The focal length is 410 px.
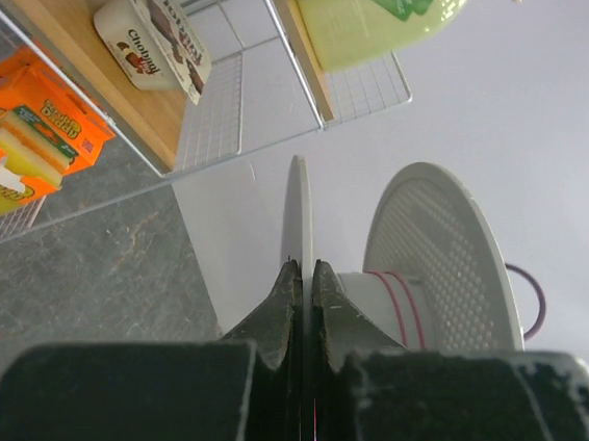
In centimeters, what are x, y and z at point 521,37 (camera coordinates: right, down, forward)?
(44.3, -35.6, 76.3)

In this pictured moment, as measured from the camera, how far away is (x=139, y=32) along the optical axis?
13.08 inches

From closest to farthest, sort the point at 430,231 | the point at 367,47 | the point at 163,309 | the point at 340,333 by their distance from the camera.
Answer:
1. the point at 340,333
2. the point at 430,231
3. the point at 367,47
4. the point at 163,309

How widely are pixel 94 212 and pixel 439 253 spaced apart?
59.6cm

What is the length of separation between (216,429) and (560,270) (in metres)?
0.952

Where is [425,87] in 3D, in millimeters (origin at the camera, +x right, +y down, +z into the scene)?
(263, -267, 805)

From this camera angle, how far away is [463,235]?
0.154 meters

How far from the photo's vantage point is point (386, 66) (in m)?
0.366

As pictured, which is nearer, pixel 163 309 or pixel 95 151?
pixel 95 151

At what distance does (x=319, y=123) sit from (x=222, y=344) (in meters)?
0.330

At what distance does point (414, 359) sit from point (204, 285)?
0.886 meters

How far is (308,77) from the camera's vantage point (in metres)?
0.316

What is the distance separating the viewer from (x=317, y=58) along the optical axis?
361 mm

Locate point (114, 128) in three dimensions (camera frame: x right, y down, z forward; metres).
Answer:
(-0.149, -0.077, 0.345)

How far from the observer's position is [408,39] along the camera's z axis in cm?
35.1

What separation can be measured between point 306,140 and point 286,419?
0.809 m

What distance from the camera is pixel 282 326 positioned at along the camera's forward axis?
87 millimetres

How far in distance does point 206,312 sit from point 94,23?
635mm

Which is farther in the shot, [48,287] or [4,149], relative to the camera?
[48,287]

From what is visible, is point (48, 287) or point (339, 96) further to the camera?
point (48, 287)

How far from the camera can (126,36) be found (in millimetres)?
337

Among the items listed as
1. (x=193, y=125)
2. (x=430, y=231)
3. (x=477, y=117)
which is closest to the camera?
(x=430, y=231)

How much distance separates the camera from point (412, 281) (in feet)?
0.625
